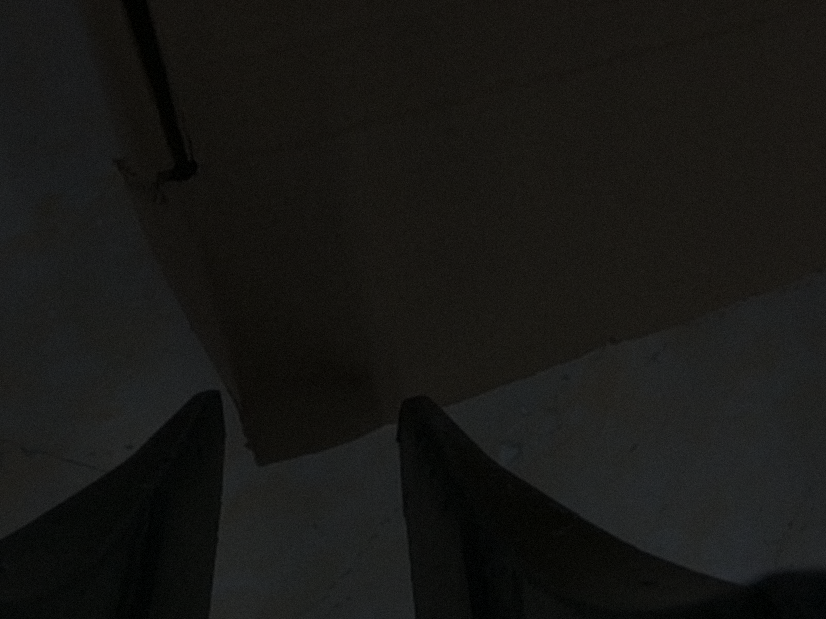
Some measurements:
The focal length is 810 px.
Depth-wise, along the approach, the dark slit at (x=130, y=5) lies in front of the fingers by four centimetres.
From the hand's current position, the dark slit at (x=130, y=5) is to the left.
